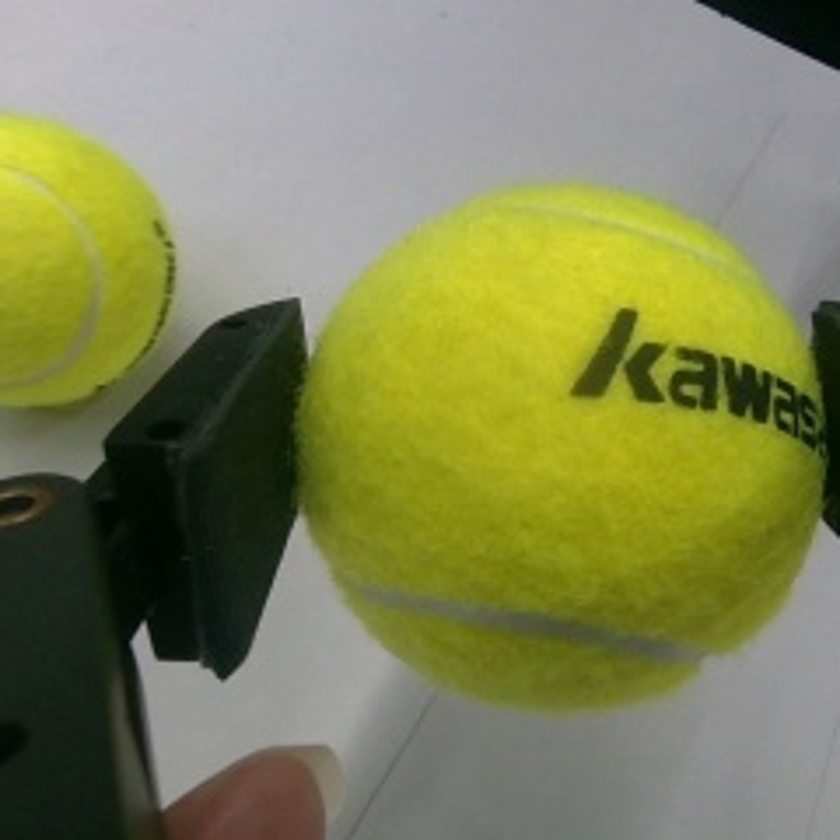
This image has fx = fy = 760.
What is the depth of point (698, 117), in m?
0.331
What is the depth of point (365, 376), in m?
0.070
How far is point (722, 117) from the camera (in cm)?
33.5
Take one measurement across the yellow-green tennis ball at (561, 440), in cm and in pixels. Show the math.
True span ~ 5.4 cm
Opposite edges: (561, 187), (561, 708)
Span in pixels = 708 - 187 = 521 px
